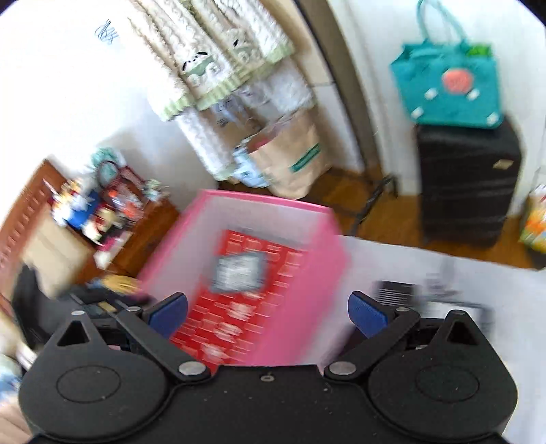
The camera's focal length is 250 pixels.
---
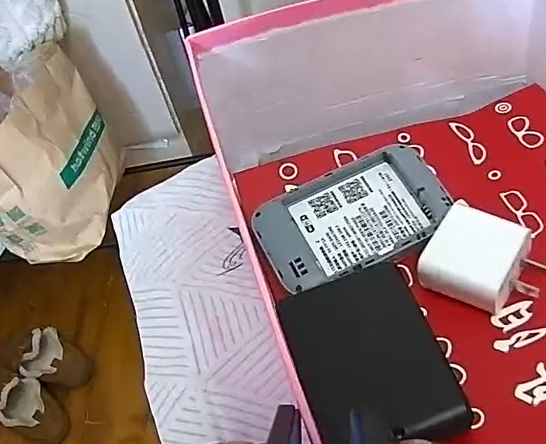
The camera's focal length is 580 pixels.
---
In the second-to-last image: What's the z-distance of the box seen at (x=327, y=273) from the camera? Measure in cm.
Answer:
26.4 cm
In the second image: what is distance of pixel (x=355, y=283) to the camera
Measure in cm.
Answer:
26.4 cm
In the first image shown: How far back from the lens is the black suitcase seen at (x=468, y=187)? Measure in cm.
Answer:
60.4 cm
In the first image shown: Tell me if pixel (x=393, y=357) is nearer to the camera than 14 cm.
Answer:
Yes
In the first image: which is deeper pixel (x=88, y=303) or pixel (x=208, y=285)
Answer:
Pixel (x=208, y=285)
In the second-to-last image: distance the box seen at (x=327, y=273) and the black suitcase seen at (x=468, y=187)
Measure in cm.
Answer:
69.4 cm
